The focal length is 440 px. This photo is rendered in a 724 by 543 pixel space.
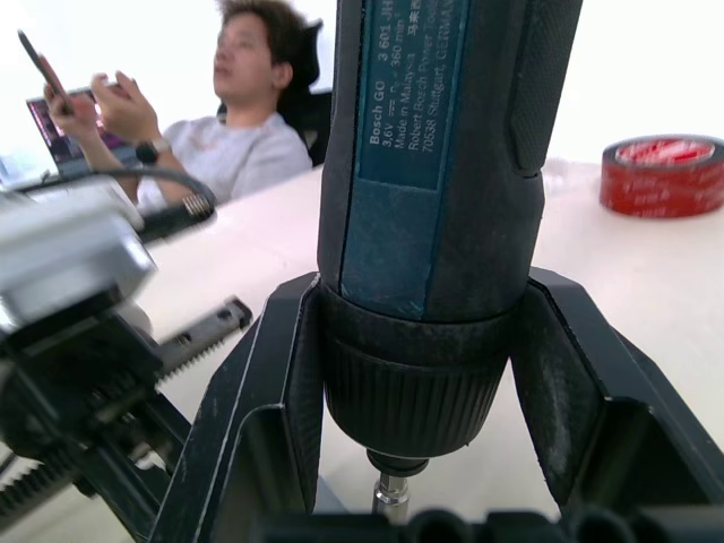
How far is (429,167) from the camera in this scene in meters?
0.065

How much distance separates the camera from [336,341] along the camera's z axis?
0.264 feet

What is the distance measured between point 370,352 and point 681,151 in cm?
55.6

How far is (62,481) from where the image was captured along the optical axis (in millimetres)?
132

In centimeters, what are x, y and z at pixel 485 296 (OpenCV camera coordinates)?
(2.0, 0.5, 7.2)

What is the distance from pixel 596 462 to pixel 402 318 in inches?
1.36

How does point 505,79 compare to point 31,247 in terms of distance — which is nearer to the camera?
point 505,79

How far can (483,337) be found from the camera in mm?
75

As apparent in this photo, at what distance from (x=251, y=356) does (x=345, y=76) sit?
0.044 metres

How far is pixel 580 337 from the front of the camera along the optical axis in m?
0.065

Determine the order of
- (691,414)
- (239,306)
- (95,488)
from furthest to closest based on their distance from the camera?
(239,306)
(95,488)
(691,414)

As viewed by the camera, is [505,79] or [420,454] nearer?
[505,79]

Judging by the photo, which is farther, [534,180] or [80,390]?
[80,390]

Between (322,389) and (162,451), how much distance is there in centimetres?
7.7

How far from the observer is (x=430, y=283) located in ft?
0.230

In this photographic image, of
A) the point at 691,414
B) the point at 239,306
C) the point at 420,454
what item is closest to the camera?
the point at 691,414

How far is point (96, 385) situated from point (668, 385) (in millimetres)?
141

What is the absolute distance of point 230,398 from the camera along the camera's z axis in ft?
0.202

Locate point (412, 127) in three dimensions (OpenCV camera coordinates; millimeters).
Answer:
(7, -20, 63)

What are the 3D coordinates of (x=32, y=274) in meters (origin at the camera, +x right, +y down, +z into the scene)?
(-0.076, 0.002, 0.102)

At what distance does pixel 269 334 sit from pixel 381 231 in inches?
0.96

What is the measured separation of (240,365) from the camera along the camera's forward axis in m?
0.066

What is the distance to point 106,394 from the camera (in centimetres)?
13.1
